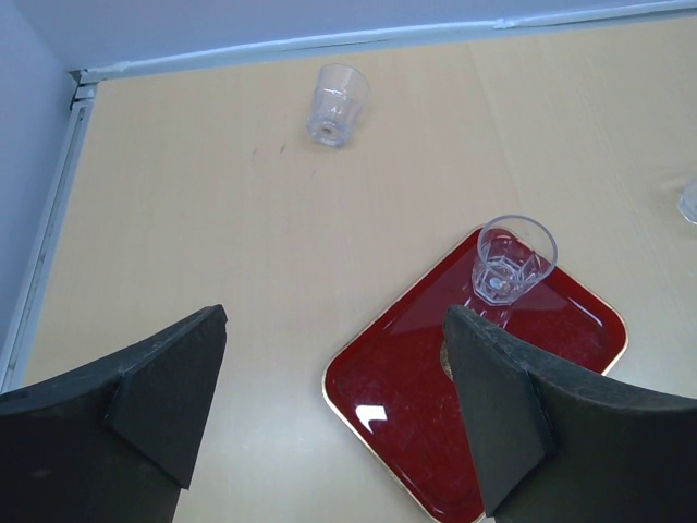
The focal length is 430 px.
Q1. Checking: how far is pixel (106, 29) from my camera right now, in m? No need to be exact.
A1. 0.56 m

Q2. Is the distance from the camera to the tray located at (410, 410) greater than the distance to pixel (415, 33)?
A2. no

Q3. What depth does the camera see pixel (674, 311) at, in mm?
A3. 386 mm

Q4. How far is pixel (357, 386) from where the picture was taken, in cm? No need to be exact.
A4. 37 cm

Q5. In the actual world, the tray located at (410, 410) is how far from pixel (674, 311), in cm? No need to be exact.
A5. 26 cm

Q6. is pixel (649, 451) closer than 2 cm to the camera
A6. no

